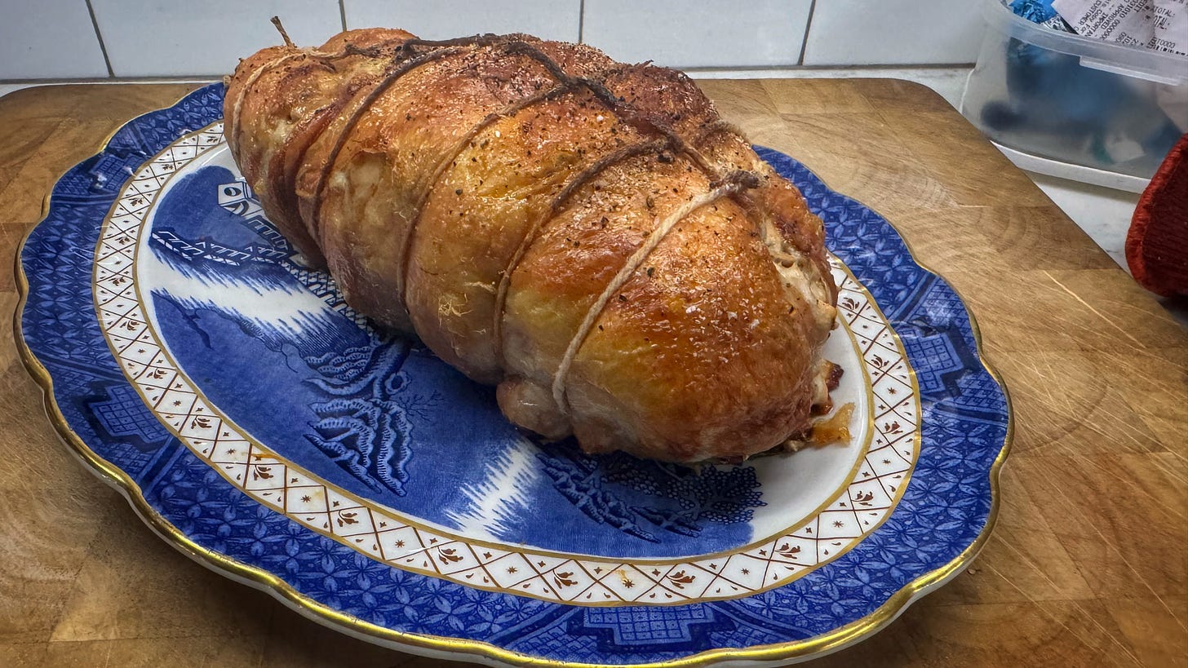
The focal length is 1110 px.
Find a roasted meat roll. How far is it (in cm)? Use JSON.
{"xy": [552, 233], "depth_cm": 36.9}
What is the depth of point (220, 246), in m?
0.486
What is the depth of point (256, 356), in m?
0.433
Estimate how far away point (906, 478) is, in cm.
39.1
